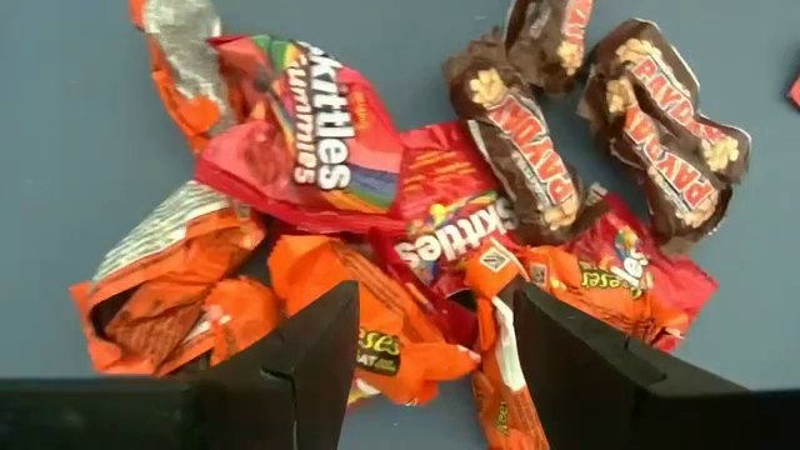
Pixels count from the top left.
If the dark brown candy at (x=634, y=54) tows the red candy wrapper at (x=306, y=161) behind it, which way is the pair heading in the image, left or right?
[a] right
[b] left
a
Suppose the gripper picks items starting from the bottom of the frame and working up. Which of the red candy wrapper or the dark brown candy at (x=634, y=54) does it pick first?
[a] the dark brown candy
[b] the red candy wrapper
b
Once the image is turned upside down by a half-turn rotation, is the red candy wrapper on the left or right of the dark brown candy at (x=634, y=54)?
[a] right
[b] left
a
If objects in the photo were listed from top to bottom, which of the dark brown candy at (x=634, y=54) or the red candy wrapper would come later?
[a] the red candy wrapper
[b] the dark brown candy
a
